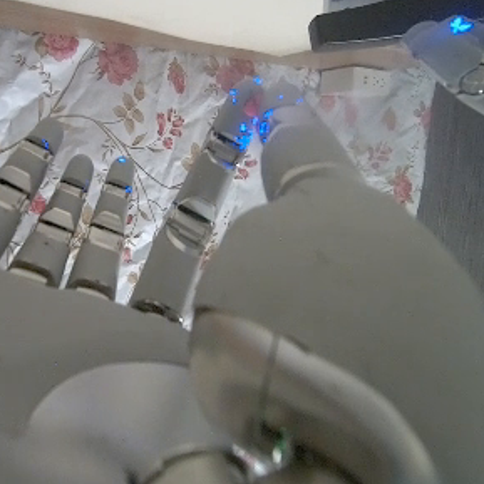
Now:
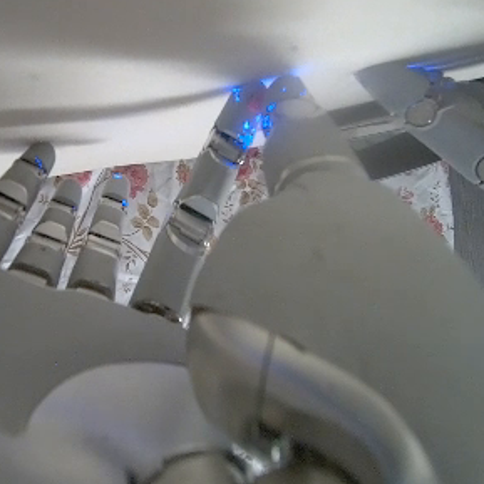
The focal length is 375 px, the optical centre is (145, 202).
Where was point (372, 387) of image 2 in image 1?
moved
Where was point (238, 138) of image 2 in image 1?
on the gripper
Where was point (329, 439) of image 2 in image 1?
on the gripper
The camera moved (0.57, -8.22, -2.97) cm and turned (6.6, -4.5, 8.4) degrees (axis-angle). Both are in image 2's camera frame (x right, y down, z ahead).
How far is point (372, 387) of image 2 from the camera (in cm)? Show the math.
In image 1: it moved, so can't triangulate
Estimated depth ≈ 4.7 cm
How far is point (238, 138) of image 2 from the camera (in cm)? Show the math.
In image 1: it moves with the camera, so can't triangulate
Estimated depth ≈ 13.0 cm
